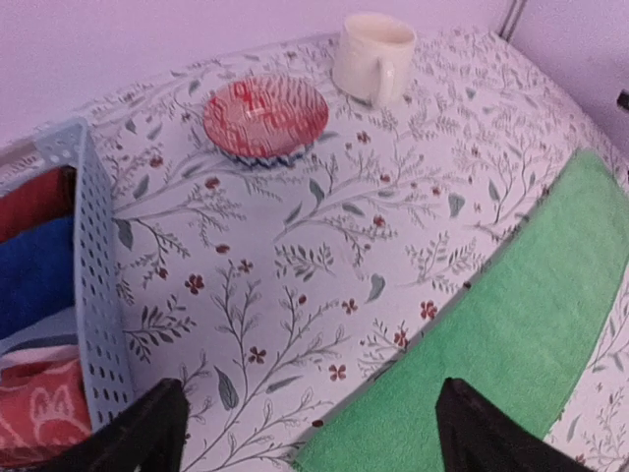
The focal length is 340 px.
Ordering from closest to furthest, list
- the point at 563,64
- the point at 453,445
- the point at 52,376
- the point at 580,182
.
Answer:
the point at 453,445
the point at 52,376
the point at 580,182
the point at 563,64

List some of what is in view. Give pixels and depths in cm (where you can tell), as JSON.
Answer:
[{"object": "blue basket", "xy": [99, 296], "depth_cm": 20.7}, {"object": "orange towel", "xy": [39, 428]}]

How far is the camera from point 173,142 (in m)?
0.34

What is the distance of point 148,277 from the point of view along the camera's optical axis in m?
0.27

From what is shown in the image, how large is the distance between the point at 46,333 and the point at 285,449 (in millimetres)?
227

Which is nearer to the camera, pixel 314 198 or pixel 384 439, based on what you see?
pixel 384 439

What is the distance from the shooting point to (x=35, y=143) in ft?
0.76

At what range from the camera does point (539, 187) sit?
352 millimetres

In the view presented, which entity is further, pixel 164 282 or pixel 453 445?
pixel 164 282

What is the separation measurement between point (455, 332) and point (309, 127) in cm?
23.7

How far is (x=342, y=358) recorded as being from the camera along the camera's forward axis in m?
0.24

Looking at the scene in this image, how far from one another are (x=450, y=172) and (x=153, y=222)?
314 mm

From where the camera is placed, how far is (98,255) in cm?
22.7

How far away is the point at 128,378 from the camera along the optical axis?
0.21 meters

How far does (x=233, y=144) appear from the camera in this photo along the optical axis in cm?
32.4

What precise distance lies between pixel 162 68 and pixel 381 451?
513mm

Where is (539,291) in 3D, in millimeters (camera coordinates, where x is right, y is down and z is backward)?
(228, 60, -279)

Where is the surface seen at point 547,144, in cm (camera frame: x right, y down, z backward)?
(35.0, -12.9, -40.0)
